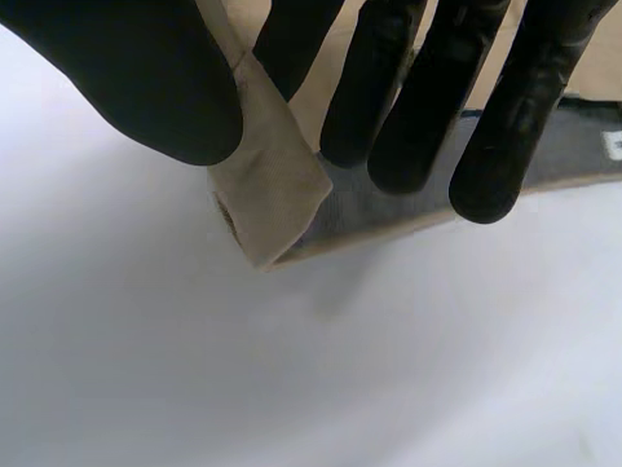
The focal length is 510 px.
Point [490, 408] appears at a camera distance of twenty-nine centimetres.
Measured from the camera, point [73, 383] is twenty-seven centimetres away.
The camera sees point [373, 406] at a depth of twenty-eight centimetres.
The distance between the lens and point [320, 378] is twenty-eight centimetres.
From where the picture was taken, point [202, 293] is about twenty-eight centimetres away.
In this image, the depth of point [376, 380] is roughly twenty-eight centimetres.
